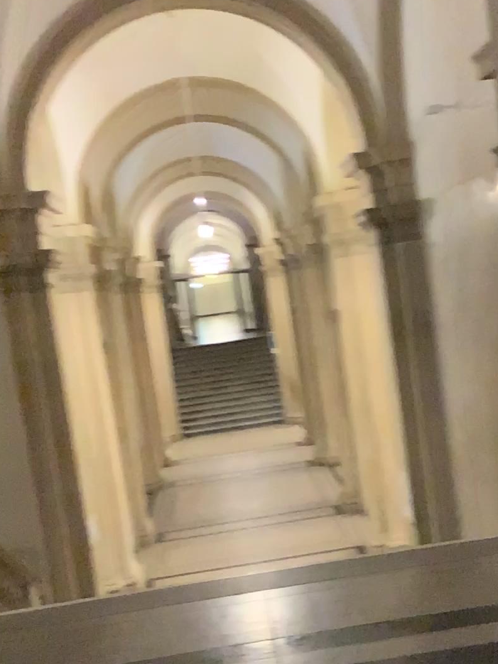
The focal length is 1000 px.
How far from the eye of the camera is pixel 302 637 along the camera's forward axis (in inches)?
160

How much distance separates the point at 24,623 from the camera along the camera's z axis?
15.7ft

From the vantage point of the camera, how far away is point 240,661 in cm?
391

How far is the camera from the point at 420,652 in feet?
12.2
